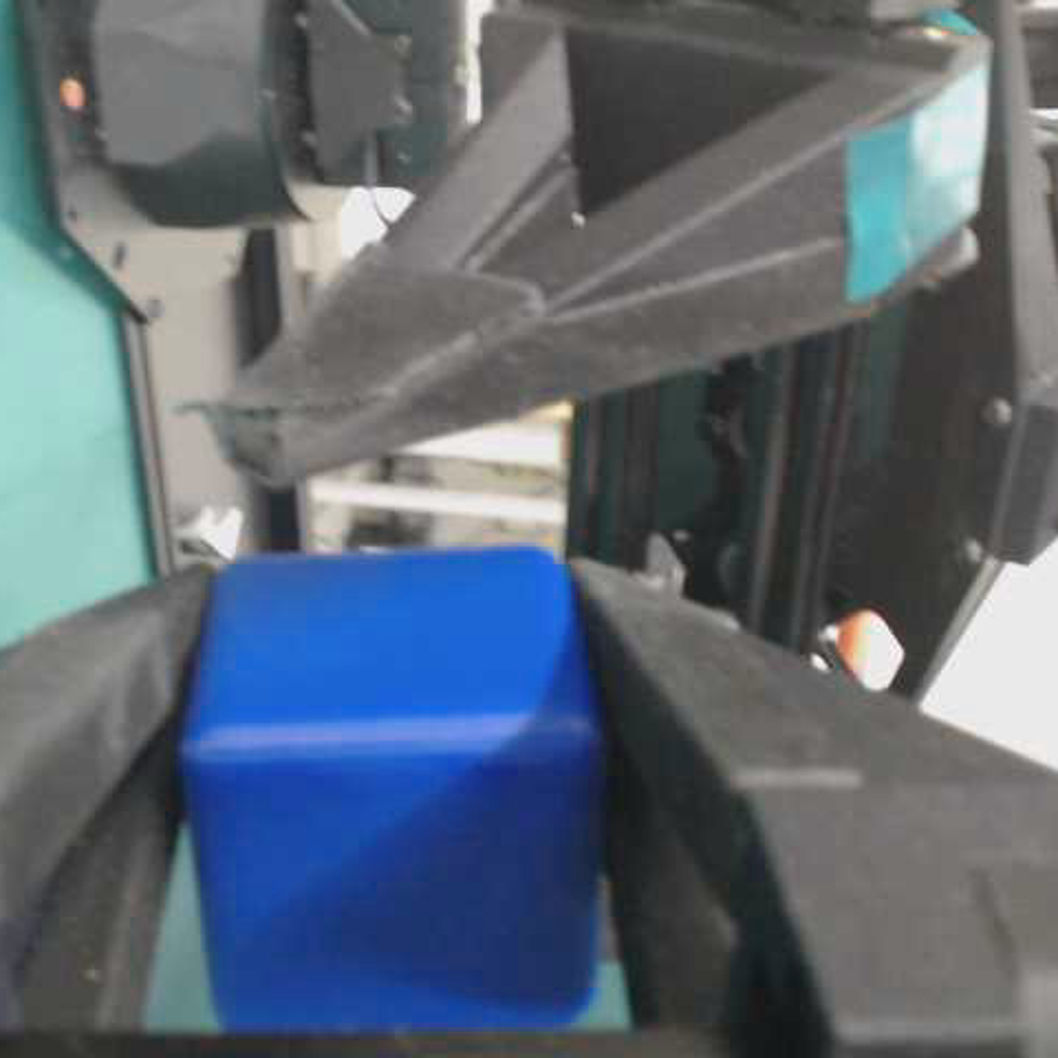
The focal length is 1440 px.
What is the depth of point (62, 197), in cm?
52.8
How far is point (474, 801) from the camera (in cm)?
12.9
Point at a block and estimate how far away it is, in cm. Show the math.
Position in the image: (393, 796)
Endpoints: (186, 795), (598, 785)
Span in pixels = sqrt((598 - 186)^2 + (795 - 785)^2) = 412 px
True span: about 3.7 cm
Distance from the camera = focal length * true span / span in pixels = 1440 * 3.7 / 412 = 12.9 cm
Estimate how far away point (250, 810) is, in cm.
13.0
